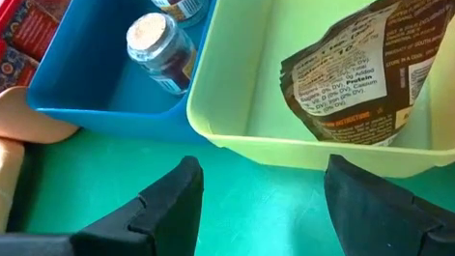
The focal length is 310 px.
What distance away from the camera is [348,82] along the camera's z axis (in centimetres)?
15.5

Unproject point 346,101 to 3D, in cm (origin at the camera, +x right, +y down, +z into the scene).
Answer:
(6.3, -1.4, 16.3)

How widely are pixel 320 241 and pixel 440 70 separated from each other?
12.8 cm

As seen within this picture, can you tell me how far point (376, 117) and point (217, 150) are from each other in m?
0.120

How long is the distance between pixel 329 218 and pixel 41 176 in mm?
255

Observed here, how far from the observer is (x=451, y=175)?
18.3cm

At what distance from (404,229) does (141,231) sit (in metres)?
0.052

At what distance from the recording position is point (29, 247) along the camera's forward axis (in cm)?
3.6

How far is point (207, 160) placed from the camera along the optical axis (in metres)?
0.244

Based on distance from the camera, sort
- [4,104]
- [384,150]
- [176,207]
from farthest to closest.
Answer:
[4,104], [384,150], [176,207]

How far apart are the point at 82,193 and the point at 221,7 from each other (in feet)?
0.632

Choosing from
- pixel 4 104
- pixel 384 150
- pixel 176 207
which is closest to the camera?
pixel 176 207

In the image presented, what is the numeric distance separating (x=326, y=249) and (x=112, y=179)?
0.176 m

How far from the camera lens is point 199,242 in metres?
0.219

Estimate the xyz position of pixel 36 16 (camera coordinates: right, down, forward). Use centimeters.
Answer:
(-16.3, -9.5, 26.6)

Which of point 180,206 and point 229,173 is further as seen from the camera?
point 229,173

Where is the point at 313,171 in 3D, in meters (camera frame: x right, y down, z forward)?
(0.059, 0.030, 0.216)

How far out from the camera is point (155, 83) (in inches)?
11.11

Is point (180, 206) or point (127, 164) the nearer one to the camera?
point (180, 206)

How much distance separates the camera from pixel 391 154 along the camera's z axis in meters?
0.139

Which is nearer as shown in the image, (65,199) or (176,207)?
(176,207)

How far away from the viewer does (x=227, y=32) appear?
0.678 ft

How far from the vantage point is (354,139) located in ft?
0.596
